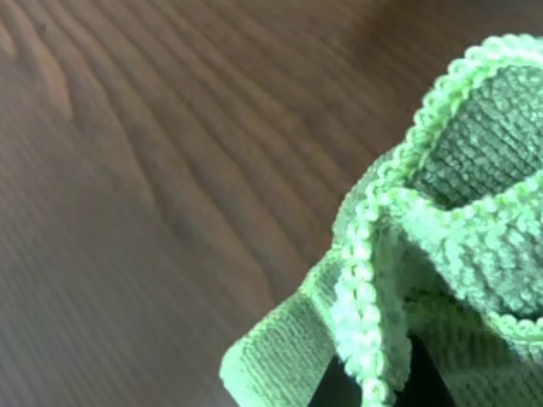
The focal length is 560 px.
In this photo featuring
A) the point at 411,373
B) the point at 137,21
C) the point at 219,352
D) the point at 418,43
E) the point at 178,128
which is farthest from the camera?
the point at 137,21

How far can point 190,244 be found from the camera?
23.0 cm

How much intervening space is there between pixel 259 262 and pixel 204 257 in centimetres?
2.3

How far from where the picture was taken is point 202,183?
23.9 centimetres

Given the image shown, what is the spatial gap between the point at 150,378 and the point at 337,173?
0.10 m

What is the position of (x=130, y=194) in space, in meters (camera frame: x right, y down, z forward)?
(-0.058, -0.004, 0.250)

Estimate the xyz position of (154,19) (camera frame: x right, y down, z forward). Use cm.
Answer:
(-5.7, -9.1, 28.7)

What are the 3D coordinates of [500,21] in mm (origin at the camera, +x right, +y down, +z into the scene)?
(95, -76, 219)

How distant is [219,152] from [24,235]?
0.09m

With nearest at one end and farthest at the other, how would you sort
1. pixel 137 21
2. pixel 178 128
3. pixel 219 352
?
pixel 219 352
pixel 178 128
pixel 137 21

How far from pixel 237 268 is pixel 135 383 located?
54mm

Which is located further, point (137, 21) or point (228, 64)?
point (137, 21)

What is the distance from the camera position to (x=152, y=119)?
26.2cm

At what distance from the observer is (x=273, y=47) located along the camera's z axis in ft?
0.83

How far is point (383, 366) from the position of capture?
0.249 ft

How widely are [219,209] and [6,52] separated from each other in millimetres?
163

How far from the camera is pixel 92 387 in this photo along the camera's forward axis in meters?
0.22

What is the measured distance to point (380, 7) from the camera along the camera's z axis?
243mm

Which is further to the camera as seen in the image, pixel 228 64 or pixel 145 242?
pixel 228 64

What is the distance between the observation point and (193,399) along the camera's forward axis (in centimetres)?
20.5

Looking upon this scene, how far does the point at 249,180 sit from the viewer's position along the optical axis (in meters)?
0.23

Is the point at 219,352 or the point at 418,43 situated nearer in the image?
the point at 219,352

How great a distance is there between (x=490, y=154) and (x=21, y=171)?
23.5cm
